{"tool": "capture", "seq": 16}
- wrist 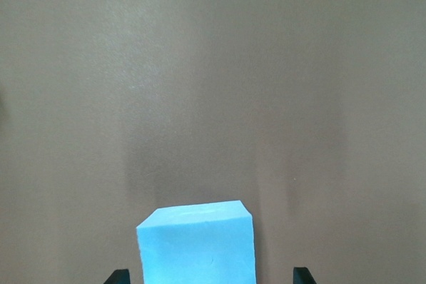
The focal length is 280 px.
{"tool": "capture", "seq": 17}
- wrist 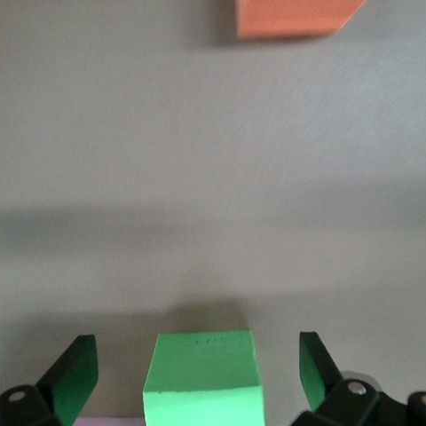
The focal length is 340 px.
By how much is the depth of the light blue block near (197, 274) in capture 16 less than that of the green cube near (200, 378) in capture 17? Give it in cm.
2.8 centimetres
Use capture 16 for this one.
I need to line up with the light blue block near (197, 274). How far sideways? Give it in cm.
left by 0.6 centimetres
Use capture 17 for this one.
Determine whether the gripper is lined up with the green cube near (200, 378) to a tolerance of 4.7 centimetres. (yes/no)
yes
